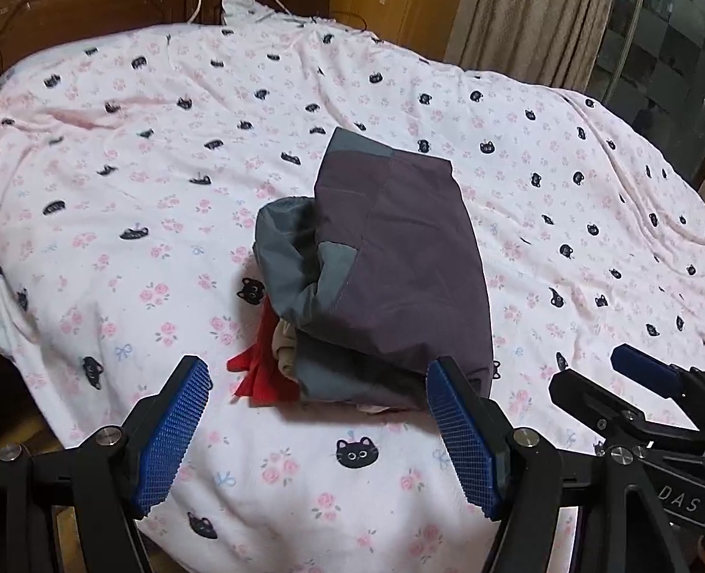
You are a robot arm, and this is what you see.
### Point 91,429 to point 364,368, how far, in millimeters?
275

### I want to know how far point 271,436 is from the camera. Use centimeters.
25

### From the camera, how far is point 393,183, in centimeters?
26

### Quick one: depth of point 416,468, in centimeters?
25

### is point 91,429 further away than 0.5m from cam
no

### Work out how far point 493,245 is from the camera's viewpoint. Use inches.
20

